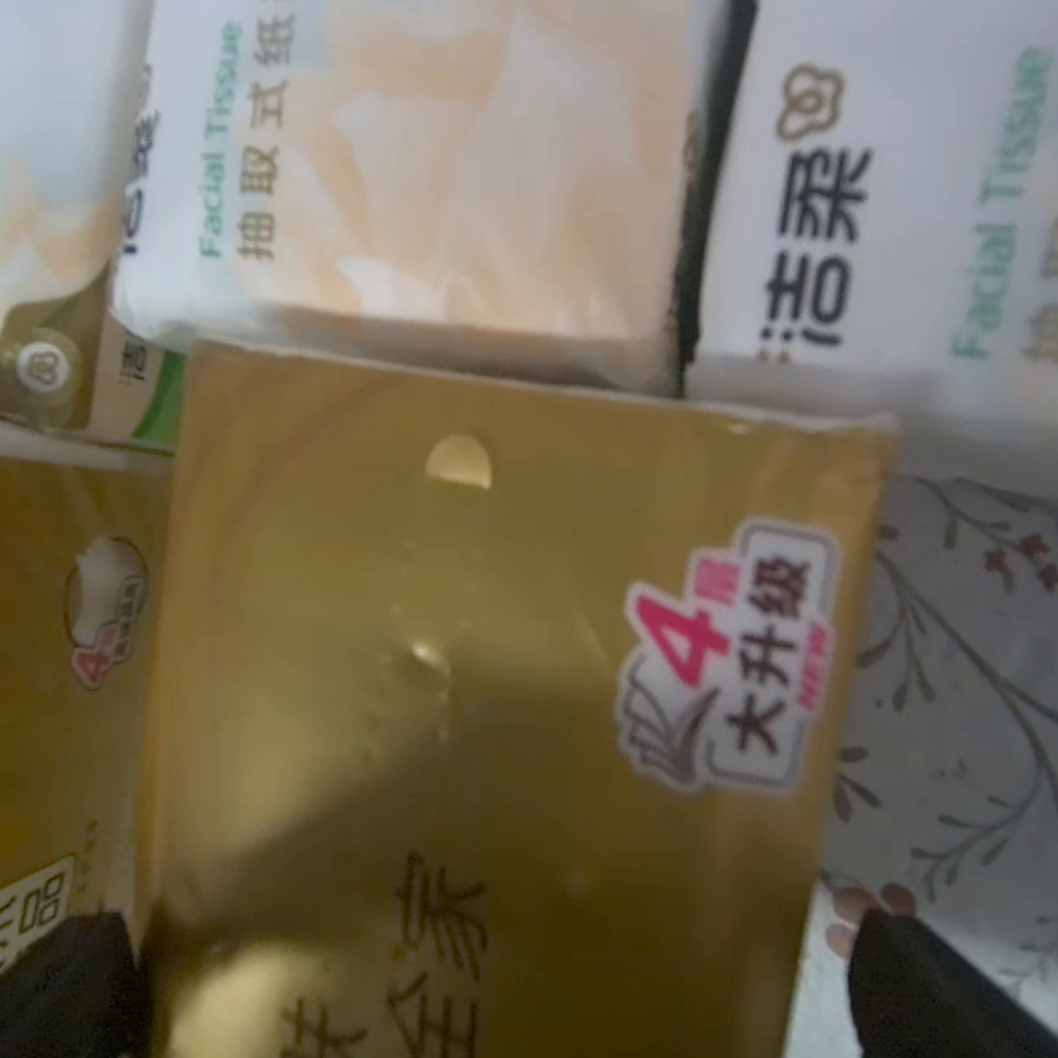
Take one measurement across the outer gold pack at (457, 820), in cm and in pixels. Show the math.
Physical size ≈ 7.0 cm
Edge pixels: (144, 781), (815, 865)
Size in pixels = sqrt((815 - 144)^2 + (865 - 781)^2) = 676 px
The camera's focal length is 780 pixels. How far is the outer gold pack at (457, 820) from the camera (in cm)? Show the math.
Depth = focal length * physical size / size in pixels = 780 * 7.0 / 676 = 8.1 cm
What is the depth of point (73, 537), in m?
0.129
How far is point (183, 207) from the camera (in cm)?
11.3
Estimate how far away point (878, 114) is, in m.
0.088
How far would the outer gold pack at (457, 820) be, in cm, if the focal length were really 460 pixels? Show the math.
Depth = focal length * physical size / size in pixels = 460 * 7.0 / 676 = 4.8 cm
